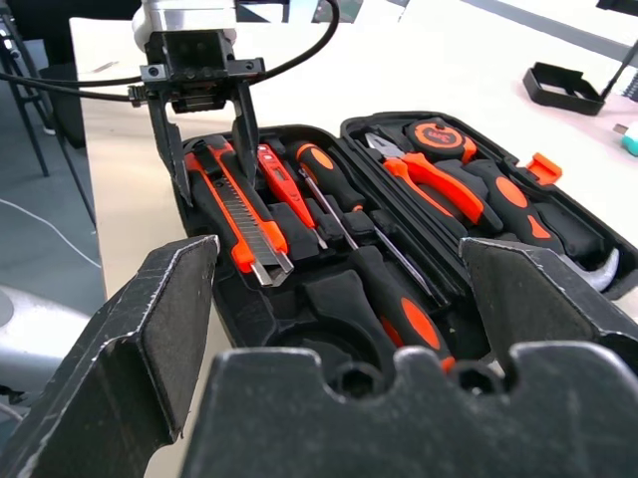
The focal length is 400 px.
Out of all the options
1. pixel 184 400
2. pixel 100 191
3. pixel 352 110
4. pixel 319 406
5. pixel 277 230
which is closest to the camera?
pixel 319 406

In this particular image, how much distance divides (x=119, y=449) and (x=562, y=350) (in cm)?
6.4

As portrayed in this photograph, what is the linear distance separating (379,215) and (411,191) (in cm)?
3.6

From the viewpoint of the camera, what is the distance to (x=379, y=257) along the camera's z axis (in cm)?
24.4

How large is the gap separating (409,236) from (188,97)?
0.171 metres

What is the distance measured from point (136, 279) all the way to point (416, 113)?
379 millimetres

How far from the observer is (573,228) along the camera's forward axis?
0.964 ft

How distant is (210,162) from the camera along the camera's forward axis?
10.43 inches

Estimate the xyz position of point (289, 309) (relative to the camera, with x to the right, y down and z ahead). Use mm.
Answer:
(-14, 40, 216)

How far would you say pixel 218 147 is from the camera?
0.280m

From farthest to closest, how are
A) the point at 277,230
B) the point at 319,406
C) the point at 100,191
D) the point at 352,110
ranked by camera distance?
the point at 352,110, the point at 100,191, the point at 277,230, the point at 319,406

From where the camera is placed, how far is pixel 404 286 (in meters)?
0.238

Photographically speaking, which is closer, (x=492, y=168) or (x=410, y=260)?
(x=410, y=260)

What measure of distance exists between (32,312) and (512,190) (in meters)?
0.445

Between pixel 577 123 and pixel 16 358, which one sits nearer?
pixel 16 358

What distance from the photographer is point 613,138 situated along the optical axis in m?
0.501

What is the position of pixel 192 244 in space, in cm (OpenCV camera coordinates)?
(-2.7, 0.2, 8.7)

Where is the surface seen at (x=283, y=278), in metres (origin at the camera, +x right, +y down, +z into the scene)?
(-0.016, 0.022, 0.209)

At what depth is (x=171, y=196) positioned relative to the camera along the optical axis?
29.9cm

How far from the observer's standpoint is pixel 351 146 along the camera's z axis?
1.094 ft

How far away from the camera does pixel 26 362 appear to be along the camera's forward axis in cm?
35.1

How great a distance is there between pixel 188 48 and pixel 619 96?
69.1 centimetres

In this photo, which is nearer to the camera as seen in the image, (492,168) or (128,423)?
(128,423)
